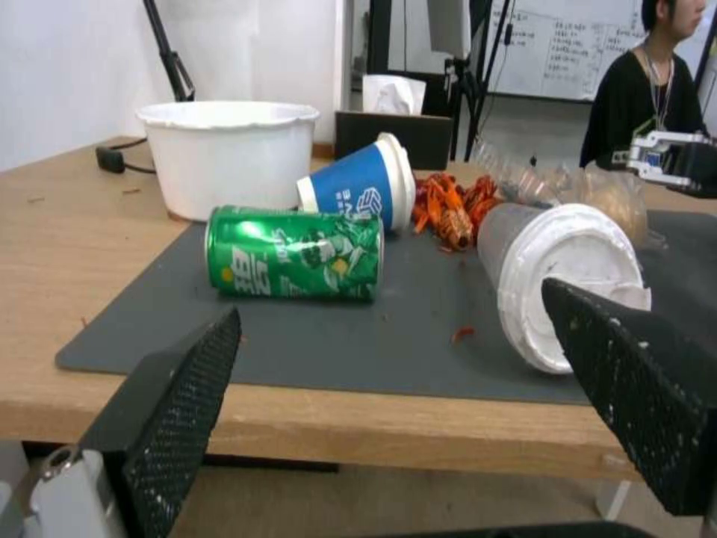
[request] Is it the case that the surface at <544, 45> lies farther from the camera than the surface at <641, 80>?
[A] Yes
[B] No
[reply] A
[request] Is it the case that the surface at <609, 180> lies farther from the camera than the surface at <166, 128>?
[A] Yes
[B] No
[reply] A
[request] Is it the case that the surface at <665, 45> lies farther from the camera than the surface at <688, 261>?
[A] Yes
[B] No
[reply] A
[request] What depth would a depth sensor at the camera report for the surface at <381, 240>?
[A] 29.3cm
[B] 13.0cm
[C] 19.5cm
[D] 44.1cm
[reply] A
